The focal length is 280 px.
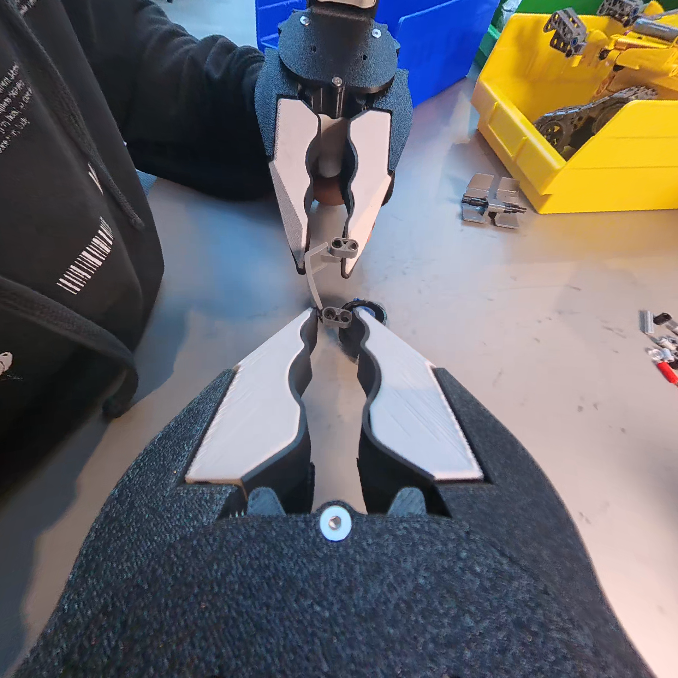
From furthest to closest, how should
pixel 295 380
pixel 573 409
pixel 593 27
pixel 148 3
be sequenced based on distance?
1. pixel 593 27
2. pixel 148 3
3. pixel 573 409
4. pixel 295 380

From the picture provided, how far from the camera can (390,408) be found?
0.080 meters

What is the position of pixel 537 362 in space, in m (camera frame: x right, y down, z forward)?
(0.148, 0.018, 0.212)

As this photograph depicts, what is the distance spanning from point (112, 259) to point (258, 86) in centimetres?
13.5

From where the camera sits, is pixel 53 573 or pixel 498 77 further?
pixel 498 77

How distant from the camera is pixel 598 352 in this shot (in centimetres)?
21.8

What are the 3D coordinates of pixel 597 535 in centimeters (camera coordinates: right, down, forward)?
(14.3, 10.9, 15.8)

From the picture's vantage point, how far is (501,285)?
0.248m

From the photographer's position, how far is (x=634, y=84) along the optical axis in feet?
0.902

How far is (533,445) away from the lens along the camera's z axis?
181 millimetres

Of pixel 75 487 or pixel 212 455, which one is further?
pixel 75 487

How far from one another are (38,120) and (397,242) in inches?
9.52

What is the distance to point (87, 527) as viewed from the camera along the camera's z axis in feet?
0.490

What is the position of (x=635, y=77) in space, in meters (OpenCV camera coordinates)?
(0.281, -0.249, 0.270)

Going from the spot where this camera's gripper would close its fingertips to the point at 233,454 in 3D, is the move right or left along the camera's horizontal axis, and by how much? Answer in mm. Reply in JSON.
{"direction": "left", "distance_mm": 25}

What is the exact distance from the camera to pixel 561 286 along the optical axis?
0.251 metres

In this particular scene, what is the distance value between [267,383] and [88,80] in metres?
0.245

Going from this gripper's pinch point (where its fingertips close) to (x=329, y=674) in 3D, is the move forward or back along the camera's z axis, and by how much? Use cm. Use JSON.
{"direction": "back", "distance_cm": 11.6}

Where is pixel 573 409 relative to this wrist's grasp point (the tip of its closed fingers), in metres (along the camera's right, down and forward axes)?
(0.160, 0.062, 0.042)

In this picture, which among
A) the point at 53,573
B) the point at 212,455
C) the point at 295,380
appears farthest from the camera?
the point at 53,573

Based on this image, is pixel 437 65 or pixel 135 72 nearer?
pixel 135 72

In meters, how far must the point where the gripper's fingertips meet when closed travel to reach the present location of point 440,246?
0.169

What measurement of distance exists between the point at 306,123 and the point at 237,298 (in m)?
0.129

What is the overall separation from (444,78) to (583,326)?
1.385ft

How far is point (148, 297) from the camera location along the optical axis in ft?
0.719

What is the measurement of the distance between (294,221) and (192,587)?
158mm

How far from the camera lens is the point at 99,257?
6.51 inches
